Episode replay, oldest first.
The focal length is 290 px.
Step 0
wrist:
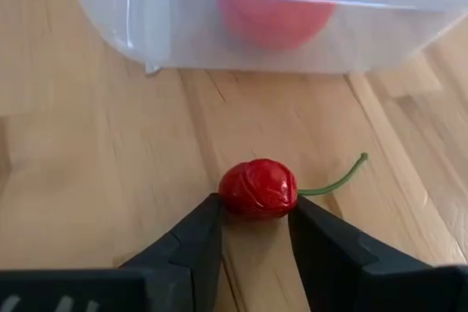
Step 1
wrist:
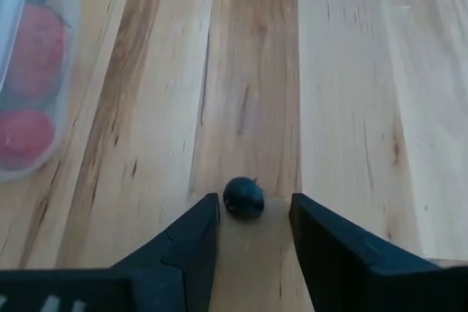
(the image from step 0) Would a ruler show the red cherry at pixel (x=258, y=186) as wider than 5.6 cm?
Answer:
No.
